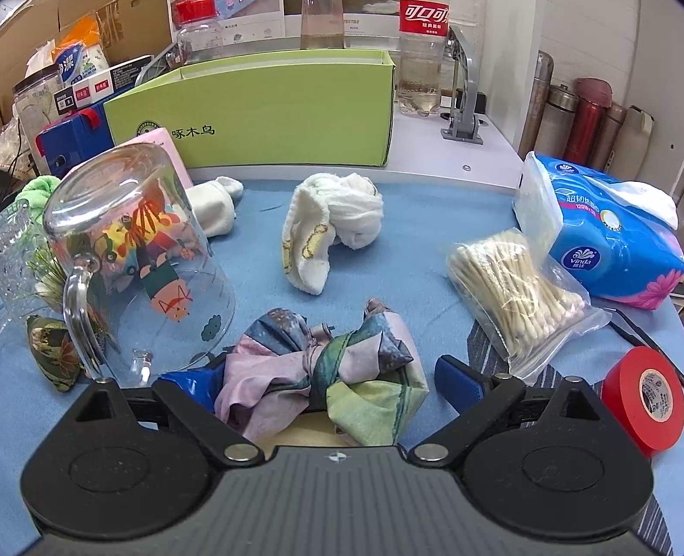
From where the camera stands, is the surface at column 449, row 61 or the surface at column 98, row 206 closer?
Options: the surface at column 449, row 61 | the surface at column 98, row 206
Answer: the surface at column 98, row 206
Along the viewing direction, how far away is the surface at column 310, row 44?
Options: 18 centimeters | 62 centimeters | 33 centimeters
Answer: 33 centimeters
From the camera, how far is the surface at column 322, row 441?
Options: 5 centimeters | 1 centimeter | 2 centimeters | 12 centimeters
Answer: 12 centimeters
